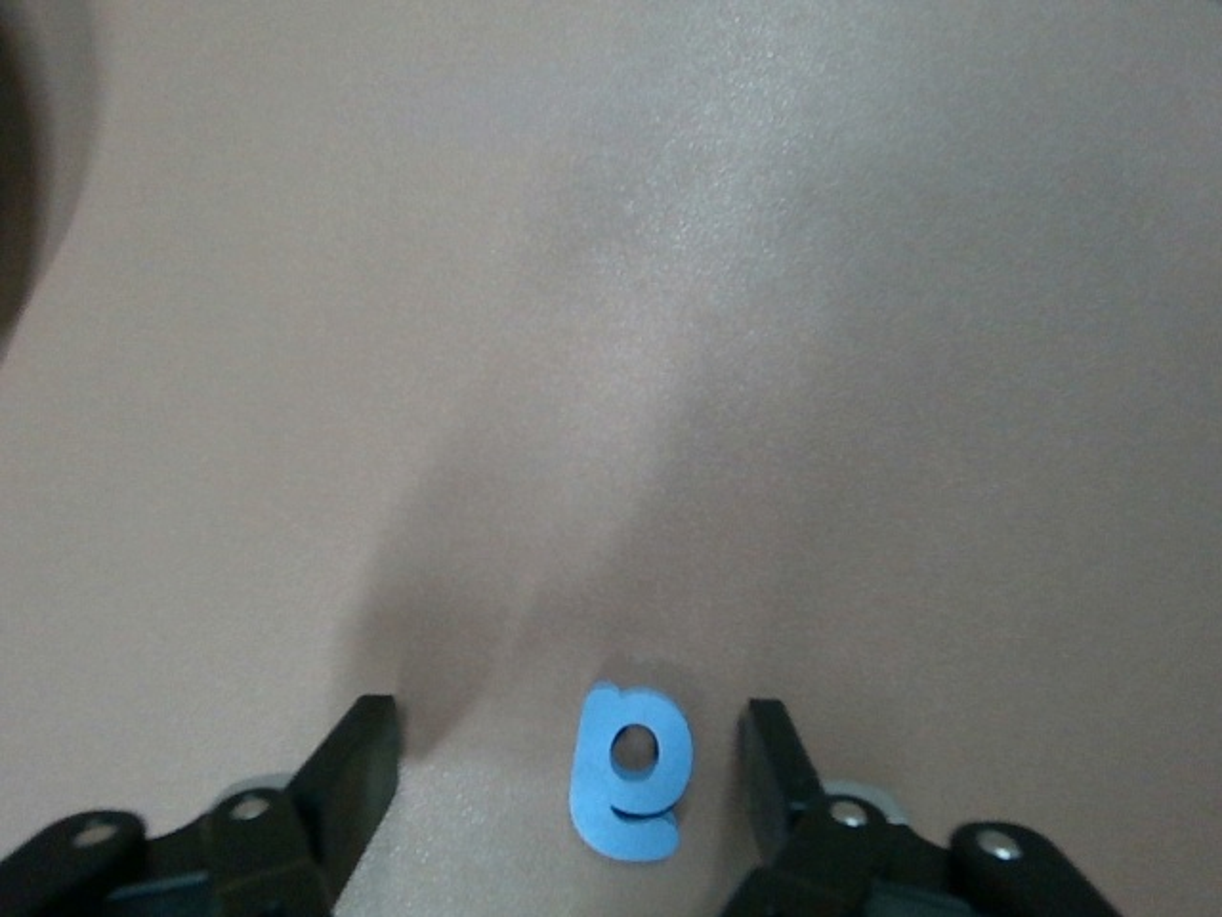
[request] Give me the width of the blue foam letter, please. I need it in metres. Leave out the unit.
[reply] 0.023
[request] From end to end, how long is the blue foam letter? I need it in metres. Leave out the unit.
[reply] 0.034
